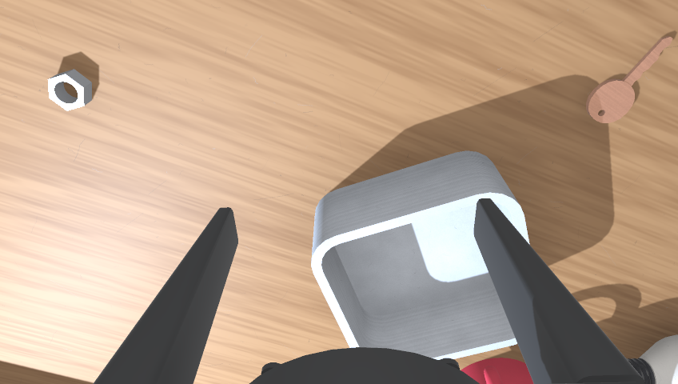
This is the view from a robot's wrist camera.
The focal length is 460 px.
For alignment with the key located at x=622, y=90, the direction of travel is right.
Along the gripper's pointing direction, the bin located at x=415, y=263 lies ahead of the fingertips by 11.5 centimetres.
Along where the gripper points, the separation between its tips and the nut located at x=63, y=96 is 10.7 centimetres.
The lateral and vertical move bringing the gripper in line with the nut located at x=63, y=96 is 16.6 centimetres to the left and 1.5 centimetres up.
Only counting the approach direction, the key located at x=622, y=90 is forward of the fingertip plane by 11.3 centimetres.
